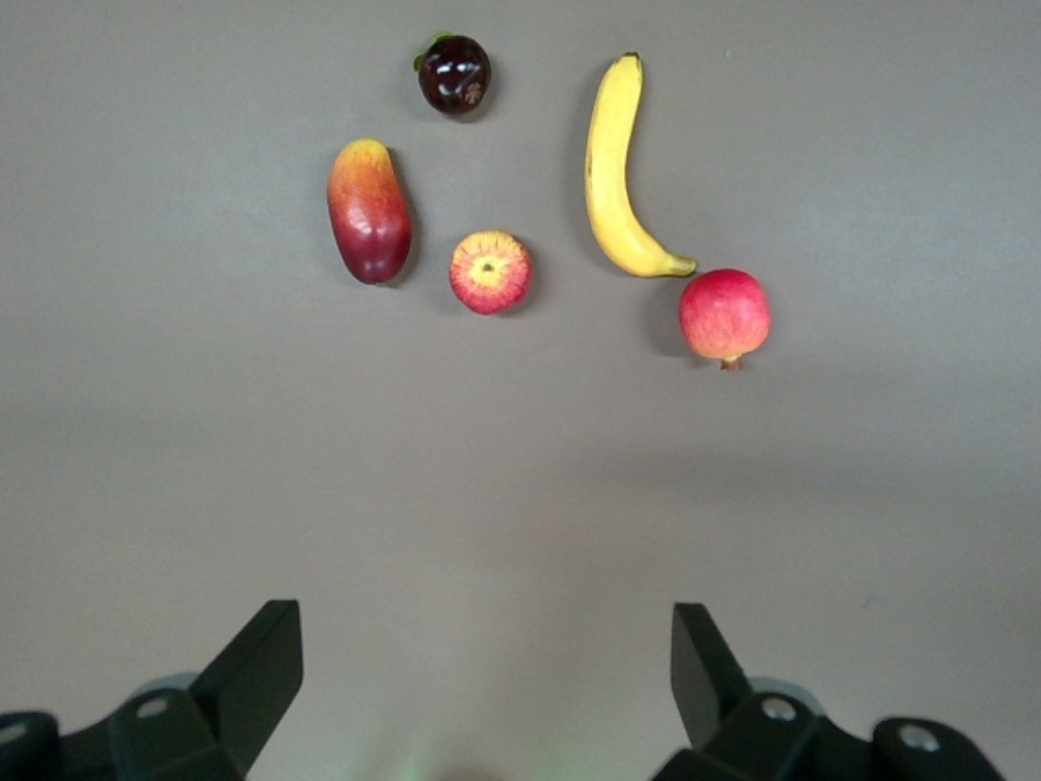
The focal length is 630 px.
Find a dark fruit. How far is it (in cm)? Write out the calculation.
Pixel: (452, 69)
Edge pixels: (430, 102), (479, 43)
Span in the image = sqrt((479 - 430)^2 + (102 - 43)^2) = 77 px
Real span: about 6.1 cm
Depth = focal length * real span / span in the image = 630 * 6.1 / 77 = 49.9 cm
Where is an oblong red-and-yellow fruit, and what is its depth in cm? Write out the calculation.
Pixel: (370, 215)
Edge pixels: (346, 147), (390, 278)
Span in the image = sqrt((390 - 346)^2 + (278 - 147)^2) = 138 px
Real span: about 11.4 cm
Depth = focal length * real span / span in the image = 630 * 11.4 / 138 = 52.0 cm
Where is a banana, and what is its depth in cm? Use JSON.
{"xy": [623, 239], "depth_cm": 54.1}
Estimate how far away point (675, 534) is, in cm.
62.7
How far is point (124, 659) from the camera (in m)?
0.678
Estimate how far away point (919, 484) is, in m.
0.607
